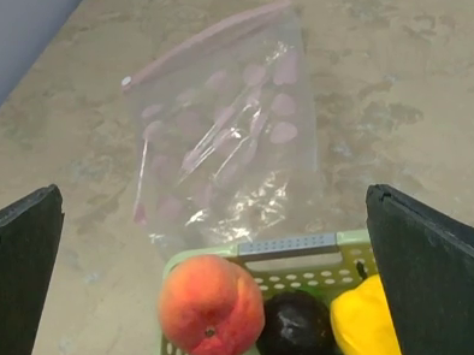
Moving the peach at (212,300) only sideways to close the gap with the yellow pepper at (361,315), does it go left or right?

right

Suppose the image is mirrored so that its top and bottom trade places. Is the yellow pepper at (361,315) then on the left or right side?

right

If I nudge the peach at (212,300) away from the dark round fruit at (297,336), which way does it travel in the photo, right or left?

left

